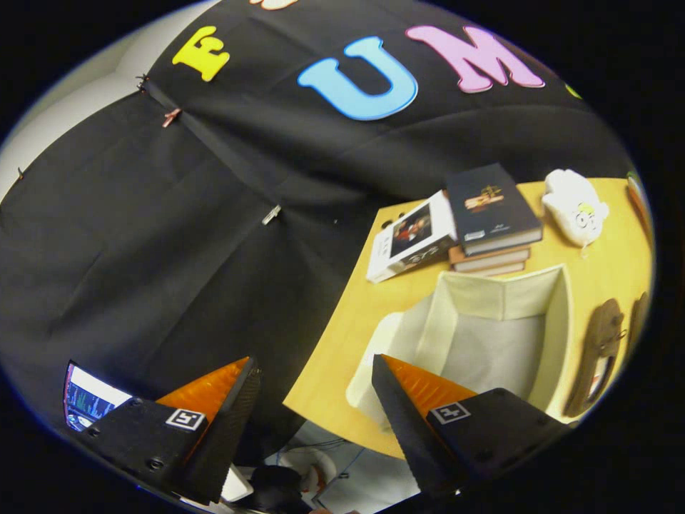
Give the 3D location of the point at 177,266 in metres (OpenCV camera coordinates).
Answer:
(-0.565, 0.033, 0.662)

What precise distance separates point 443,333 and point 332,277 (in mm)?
845

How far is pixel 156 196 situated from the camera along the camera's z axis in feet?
1.997

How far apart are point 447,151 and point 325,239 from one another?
2.229 ft

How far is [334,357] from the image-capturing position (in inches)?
22.31

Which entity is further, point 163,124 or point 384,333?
point 163,124

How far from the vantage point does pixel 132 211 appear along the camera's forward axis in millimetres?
541

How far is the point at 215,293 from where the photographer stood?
0.753m

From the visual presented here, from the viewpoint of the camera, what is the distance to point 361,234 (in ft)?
3.421

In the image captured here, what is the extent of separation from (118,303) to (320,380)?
2.353ft

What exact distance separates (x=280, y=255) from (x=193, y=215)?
408 mm

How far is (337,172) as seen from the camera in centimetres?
81.7

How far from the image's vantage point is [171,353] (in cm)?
59.8

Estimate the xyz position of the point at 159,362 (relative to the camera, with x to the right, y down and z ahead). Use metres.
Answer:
(-0.638, 0.429, 0.558)

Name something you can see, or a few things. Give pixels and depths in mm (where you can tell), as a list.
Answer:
- cream fabric storage box (556, 325)
- white plush toy (574, 203)
- yellow wooden table (345, 321): 641 mm
- lit screen (91, 400)
- brown shoe (597, 357)
- white book (409, 243): 567 mm

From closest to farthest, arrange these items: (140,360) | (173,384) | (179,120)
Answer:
(140,360) < (173,384) < (179,120)

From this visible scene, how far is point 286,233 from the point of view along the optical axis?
98.9 cm

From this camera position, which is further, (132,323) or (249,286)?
(249,286)
